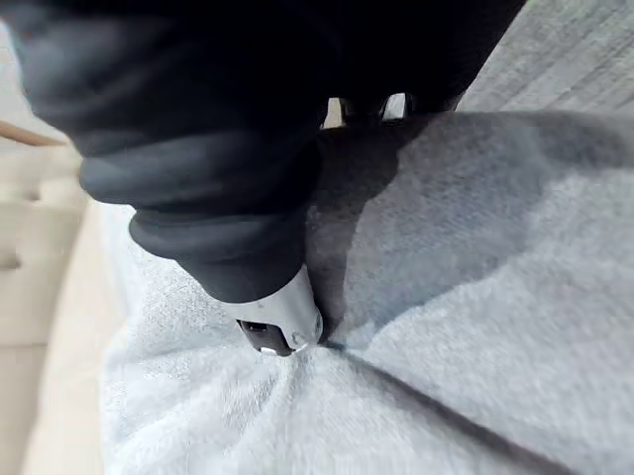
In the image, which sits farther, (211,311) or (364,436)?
(211,311)

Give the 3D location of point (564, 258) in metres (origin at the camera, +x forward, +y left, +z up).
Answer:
(0.080, -0.069, -0.003)

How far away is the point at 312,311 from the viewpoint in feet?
0.300

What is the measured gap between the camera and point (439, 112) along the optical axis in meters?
0.094

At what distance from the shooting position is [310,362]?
10.1 centimetres

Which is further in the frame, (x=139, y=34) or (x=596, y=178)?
(x=596, y=178)

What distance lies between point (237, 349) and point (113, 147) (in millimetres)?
85

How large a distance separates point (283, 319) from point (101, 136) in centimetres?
5.7

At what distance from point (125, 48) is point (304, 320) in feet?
0.235

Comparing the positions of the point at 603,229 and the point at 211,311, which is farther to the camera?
the point at 211,311

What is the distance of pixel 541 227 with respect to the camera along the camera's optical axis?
0.279ft

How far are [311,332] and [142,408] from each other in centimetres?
8.6

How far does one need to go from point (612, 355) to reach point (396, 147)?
0.074 metres

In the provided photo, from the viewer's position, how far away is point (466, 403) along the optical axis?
0.262 ft

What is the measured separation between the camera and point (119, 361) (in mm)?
134

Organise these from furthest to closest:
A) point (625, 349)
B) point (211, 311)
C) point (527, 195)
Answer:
1. point (211, 311)
2. point (527, 195)
3. point (625, 349)

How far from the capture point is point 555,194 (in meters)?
0.086

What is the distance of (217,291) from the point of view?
72 millimetres

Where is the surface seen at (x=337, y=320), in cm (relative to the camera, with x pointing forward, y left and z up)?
(9.9, -0.9, -2.3)

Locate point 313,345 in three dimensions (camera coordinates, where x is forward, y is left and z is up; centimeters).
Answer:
(10.3, -0.1, -3.3)

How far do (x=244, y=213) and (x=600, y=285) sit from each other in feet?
0.293

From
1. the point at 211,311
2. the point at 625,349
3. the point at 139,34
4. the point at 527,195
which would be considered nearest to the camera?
the point at 139,34

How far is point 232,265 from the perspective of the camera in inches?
2.64
